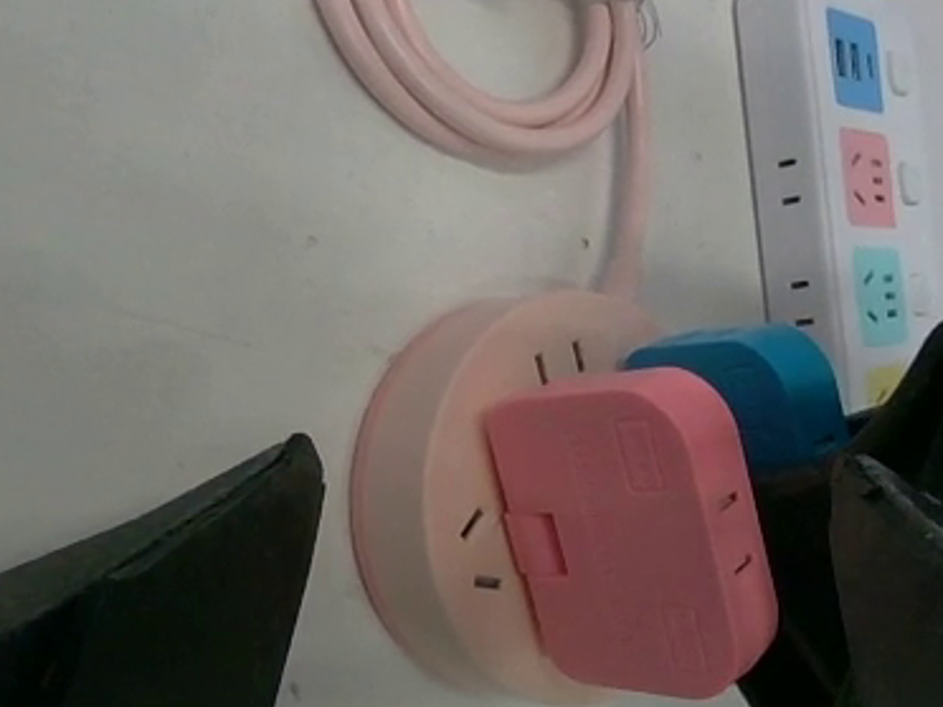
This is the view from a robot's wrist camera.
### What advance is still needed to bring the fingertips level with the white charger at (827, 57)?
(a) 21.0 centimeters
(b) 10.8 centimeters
(a)

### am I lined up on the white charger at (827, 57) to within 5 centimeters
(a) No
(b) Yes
(a)

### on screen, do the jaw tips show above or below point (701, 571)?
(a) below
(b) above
(b)

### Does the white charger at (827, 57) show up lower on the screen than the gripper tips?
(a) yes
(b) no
(b)

